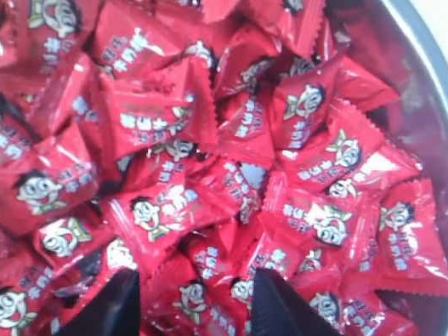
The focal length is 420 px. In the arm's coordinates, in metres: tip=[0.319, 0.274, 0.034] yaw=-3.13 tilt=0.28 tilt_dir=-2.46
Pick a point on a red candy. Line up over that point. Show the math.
Red candy: at (410, 264)
Where the gripper would land: (181, 263)
Offset right in the image ≈ 0.089 m
Offset up in the image ≈ -0.004 m
Image right, in the arm's axes = (cos(yaw), sin(yaw)) = (cos(-3.13), sin(-3.13)) = (-1.000, -0.012)
Image up, in the arm's axes = (-sin(yaw), cos(yaw)) = (0.012, -1.000)
Move = offset right × image right + offset up × image up = 0.089 × (-1.000, -0.012) + (-0.004) × (0.012, -1.000) = (-0.089, 0.003) m
Target = tip + move = (0.319, 0.274) + (-0.089, 0.003) = (0.230, 0.277) m
Distance to move = √((-0.089)² + 0.003²) = 0.089 m
Already lined up (within 0.02 m)? 0.089 ≥ 0.02, so no
